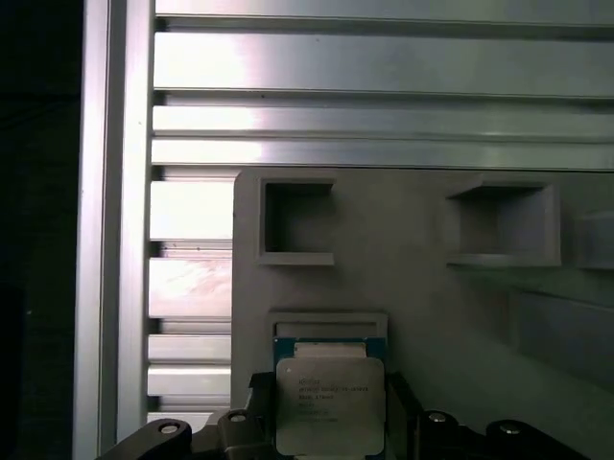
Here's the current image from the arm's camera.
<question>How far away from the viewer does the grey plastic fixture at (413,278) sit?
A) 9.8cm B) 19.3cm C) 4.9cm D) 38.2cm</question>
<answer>B)</answer>
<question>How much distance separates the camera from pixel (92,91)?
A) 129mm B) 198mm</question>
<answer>B)</answer>
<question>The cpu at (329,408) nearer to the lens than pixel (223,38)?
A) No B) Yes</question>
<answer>B)</answer>
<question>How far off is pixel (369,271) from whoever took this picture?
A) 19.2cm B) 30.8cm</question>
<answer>A)</answer>
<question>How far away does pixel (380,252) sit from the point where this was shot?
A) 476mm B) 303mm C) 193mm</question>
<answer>C)</answer>
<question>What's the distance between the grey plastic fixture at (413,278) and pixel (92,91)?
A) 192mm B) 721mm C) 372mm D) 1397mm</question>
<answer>A)</answer>
